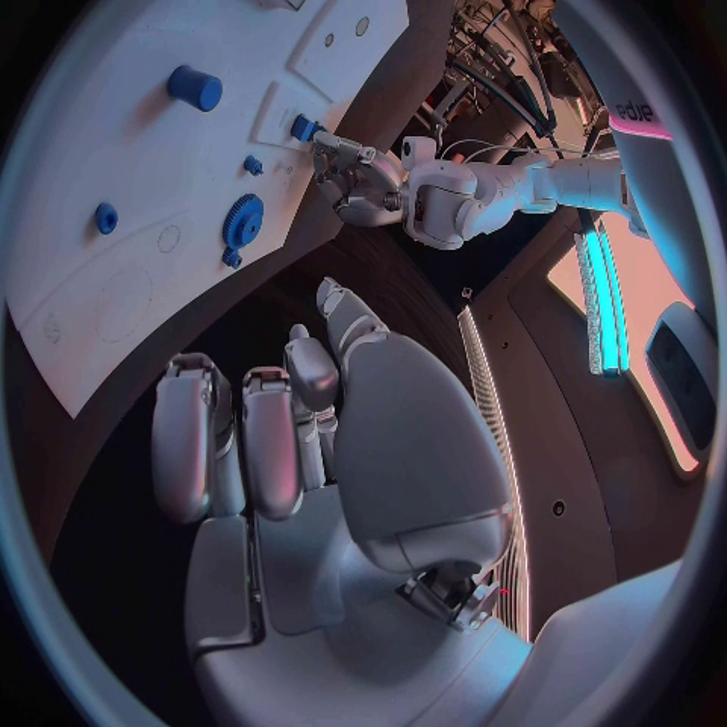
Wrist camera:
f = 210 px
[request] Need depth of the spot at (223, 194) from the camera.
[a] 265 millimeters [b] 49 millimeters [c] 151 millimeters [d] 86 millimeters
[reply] [c]
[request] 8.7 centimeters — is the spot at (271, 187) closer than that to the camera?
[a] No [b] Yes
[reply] [a]
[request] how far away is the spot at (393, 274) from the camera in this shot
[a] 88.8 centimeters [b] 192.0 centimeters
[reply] [b]
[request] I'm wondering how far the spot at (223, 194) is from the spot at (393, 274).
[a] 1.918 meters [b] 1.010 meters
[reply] [a]
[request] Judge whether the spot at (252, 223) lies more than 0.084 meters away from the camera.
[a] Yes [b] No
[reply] [a]
